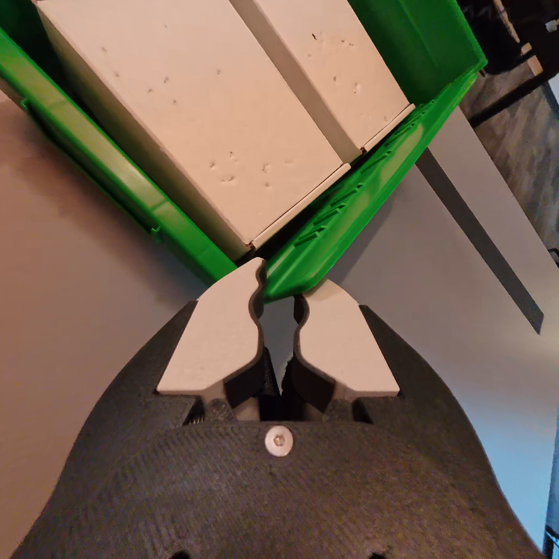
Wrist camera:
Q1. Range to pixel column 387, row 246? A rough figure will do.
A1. about 27 cm

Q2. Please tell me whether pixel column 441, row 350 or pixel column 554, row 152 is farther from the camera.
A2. pixel column 554, row 152

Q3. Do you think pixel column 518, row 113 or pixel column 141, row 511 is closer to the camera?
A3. pixel column 141, row 511

